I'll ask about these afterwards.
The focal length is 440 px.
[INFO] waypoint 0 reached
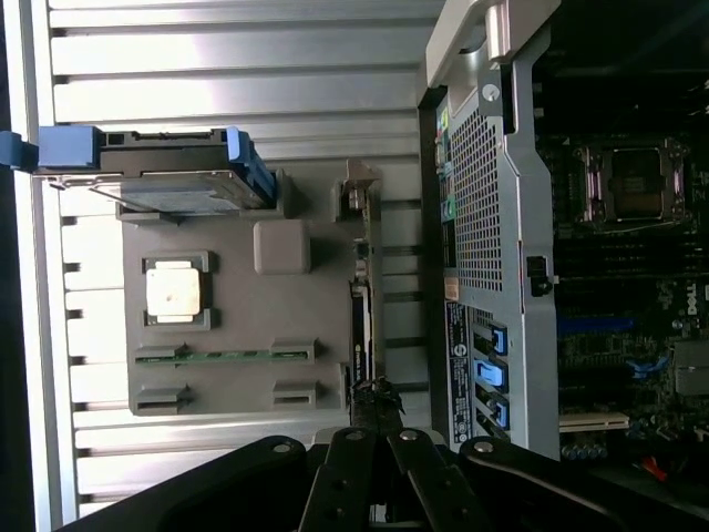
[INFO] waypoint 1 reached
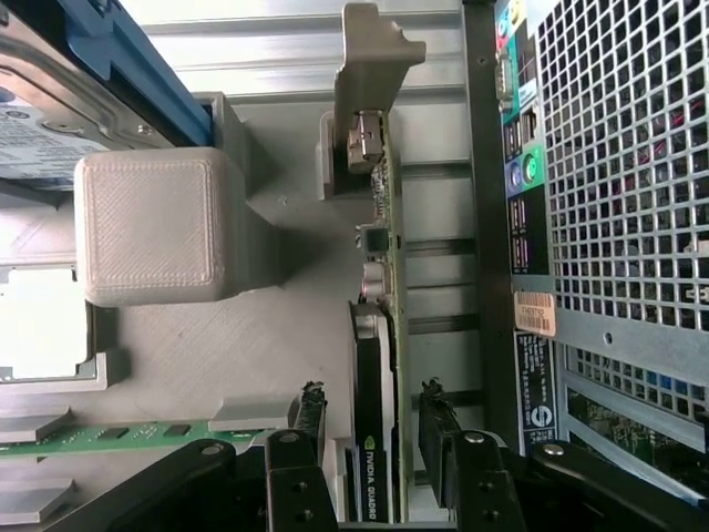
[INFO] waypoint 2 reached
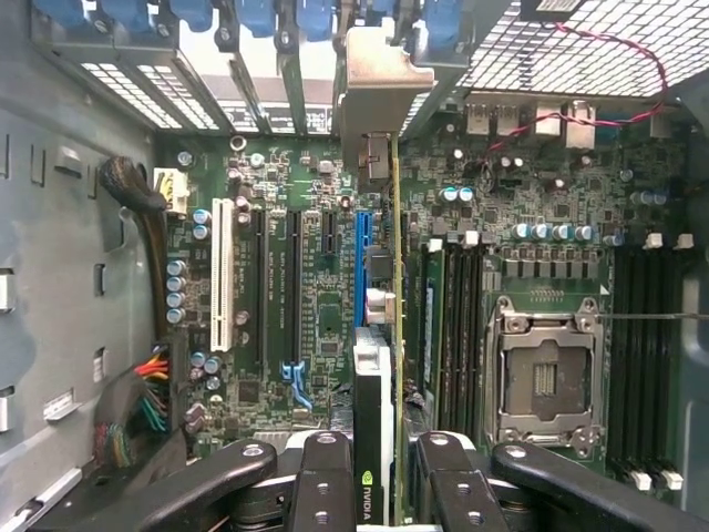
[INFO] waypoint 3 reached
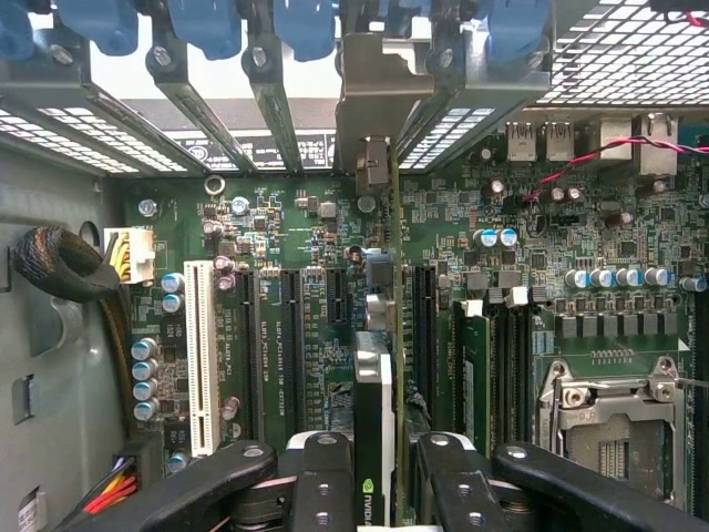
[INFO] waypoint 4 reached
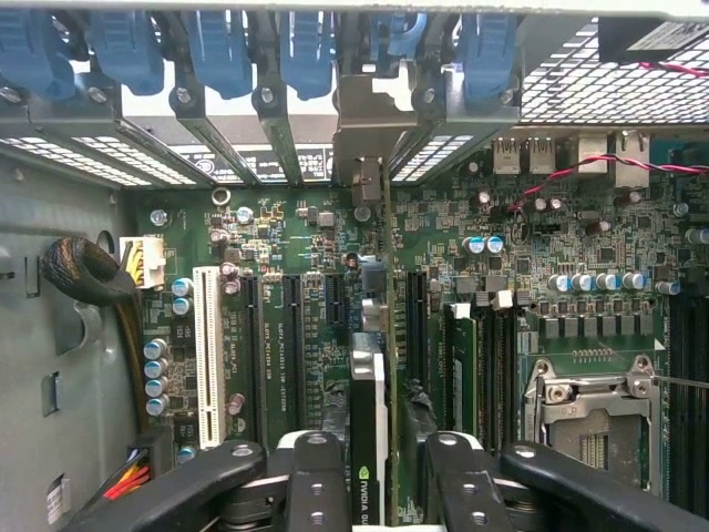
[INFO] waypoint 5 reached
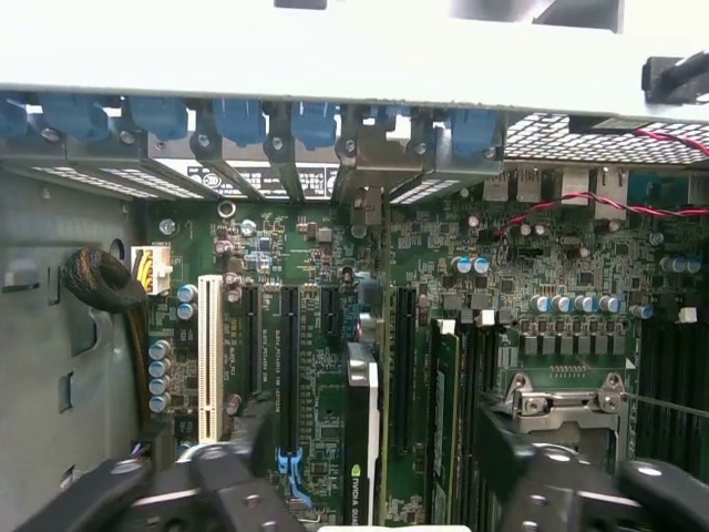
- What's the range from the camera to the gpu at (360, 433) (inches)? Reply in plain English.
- From the viewpoint of this photo, the gpu at (360, 433) is 6.8 inches away.
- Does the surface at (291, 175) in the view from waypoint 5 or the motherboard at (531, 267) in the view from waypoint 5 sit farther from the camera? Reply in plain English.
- Between the surface at (291, 175) in the view from waypoint 5 and the motherboard at (531, 267) in the view from waypoint 5, the more distant from the lens is the motherboard at (531, 267) in the view from waypoint 5.
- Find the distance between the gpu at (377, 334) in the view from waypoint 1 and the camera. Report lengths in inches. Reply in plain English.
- The distance from the camera to the gpu at (377, 334) in the view from waypoint 1 comes out to 5.7 inches.
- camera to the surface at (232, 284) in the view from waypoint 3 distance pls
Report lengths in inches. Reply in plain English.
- Relative to the camera, the surface at (232, 284) in the view from waypoint 3 sits at a depth of 7.6 inches.
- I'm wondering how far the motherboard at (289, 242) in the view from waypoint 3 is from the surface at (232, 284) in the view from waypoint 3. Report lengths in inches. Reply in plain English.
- The Euclidean distance from the surface at (232, 284) in the view from waypoint 3 to the motherboard at (289, 242) in the view from waypoint 3 measures 1.2 inches.
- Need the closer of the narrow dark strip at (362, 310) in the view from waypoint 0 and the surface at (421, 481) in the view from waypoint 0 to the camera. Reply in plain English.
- Comparing the narrow dark strip at (362, 310) in the view from waypoint 0 and the surface at (421, 481) in the view from waypoint 0, the smaller distance from the camera belongs to the surface at (421, 481) in the view from waypoint 0.
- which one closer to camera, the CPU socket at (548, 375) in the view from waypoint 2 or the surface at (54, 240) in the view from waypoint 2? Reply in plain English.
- Checking the CPU socket at (548, 375) in the view from waypoint 2 against the surface at (54, 240) in the view from waypoint 2, the one with less depth is the surface at (54, 240) in the view from waypoint 2.
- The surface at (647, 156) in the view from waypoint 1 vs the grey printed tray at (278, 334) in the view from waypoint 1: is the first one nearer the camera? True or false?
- true
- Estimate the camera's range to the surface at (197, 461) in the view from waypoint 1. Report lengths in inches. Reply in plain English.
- From where the picture was taken, the surface at (197, 461) in the view from waypoint 1 is about 3.6 inches away.
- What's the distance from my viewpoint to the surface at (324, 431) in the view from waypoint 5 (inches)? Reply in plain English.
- The distance between the lens and the surface at (324, 431) in the view from waypoint 5 is 9.4 inches.
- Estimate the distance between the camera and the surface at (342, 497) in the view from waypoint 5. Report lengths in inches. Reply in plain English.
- Looking through the camera, the surface at (342, 497) in the view from waypoint 5 is about 9.5 inches away.
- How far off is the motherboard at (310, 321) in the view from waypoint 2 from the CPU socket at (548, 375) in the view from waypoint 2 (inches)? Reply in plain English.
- The 3D distance between the CPU socket at (548, 375) in the view from waypoint 2 and the motherboard at (310, 321) in the view from waypoint 2 comes to 6.0 inches.
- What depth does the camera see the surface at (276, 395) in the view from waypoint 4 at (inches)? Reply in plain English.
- The estimated depth of the surface at (276, 395) in the view from waypoint 4 from the camera is 8.6 inches.
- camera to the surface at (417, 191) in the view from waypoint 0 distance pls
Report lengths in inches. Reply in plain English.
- The depth of the surface at (417, 191) in the view from waypoint 0 is 14.9 inches.
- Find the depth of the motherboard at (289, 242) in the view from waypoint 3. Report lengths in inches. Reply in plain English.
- By my estimate, the motherboard at (289, 242) in the view from waypoint 3 is 8.0 inches from the camera.
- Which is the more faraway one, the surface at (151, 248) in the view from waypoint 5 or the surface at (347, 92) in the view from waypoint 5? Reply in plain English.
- Of the surface at (151, 248) in the view from waypoint 5 and the surface at (347, 92) in the view from waypoint 5, the one farther from the camera is the surface at (151, 248) in the view from waypoint 5.
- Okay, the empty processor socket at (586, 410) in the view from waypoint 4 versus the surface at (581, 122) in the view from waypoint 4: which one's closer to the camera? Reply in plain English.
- In the depth comparison of the empty processor socket at (586, 410) in the view from waypoint 4 and the surface at (581, 122) in the view from waypoint 4, the closer one is the surface at (581, 122) in the view from waypoint 4.
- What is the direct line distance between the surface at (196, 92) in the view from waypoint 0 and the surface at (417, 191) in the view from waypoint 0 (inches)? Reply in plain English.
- Taking depth into account, the surface at (196, 92) in the view from waypoint 0 and the surface at (417, 191) in the view from waypoint 0 are 8.2 inches apart.
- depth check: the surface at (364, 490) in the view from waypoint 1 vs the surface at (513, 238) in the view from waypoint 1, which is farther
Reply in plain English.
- Of the two, the surface at (364, 490) in the view from waypoint 1 and the surface at (513, 238) in the view from waypoint 1, the farther is the surface at (513, 238) in the view from waypoint 1.
